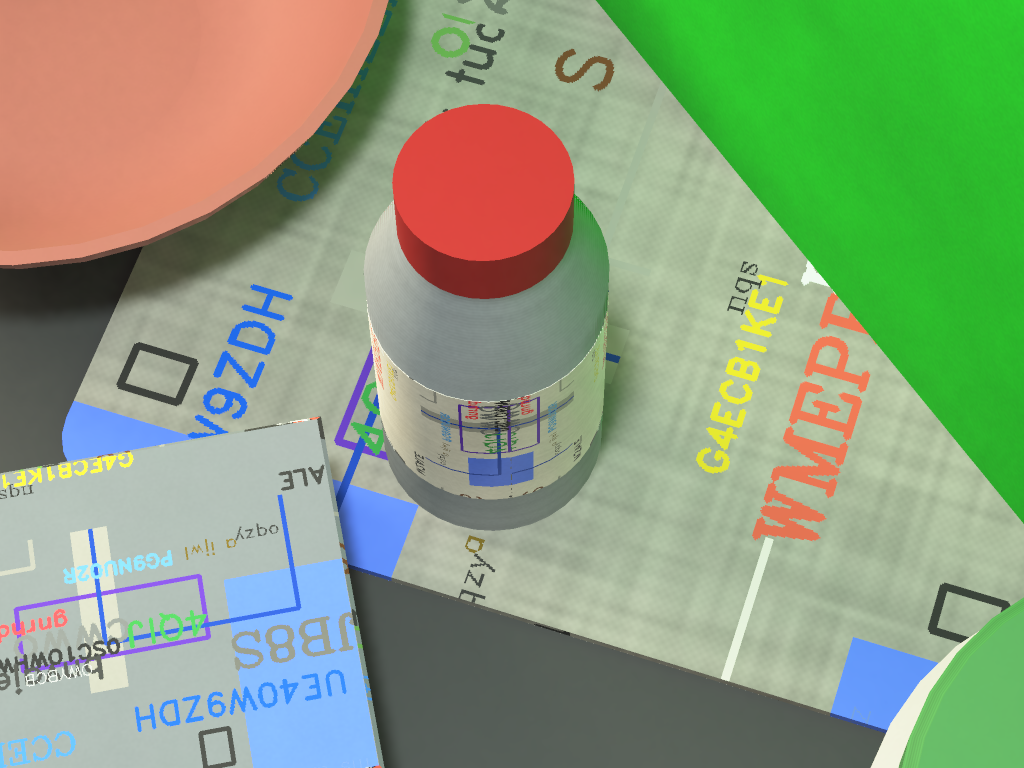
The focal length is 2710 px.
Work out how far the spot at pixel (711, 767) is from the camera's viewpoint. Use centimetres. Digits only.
50.2

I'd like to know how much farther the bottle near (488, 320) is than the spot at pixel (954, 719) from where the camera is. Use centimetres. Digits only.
8.9

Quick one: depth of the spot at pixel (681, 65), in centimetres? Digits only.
55.2

